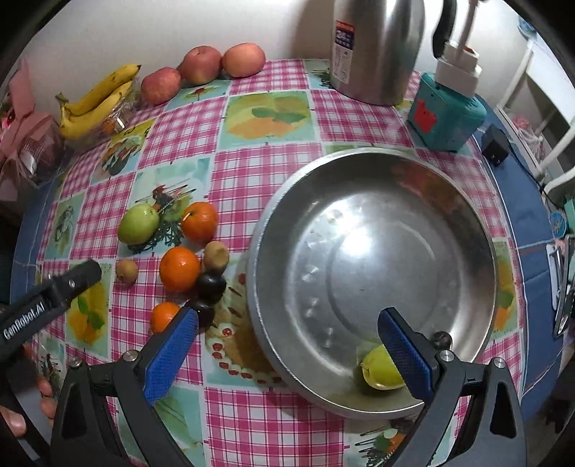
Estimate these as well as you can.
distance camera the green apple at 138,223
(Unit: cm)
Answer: I'd estimate 18.2 centimetres.
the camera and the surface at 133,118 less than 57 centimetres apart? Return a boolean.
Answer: true
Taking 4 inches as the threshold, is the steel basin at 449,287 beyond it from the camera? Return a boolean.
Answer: true
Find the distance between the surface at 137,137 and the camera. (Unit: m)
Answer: It's about 0.266 metres away.
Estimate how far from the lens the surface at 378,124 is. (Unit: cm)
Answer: Close to 23.8 centimetres.
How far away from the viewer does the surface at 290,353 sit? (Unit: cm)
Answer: The surface at 290,353 sits about 14.9 centimetres away.
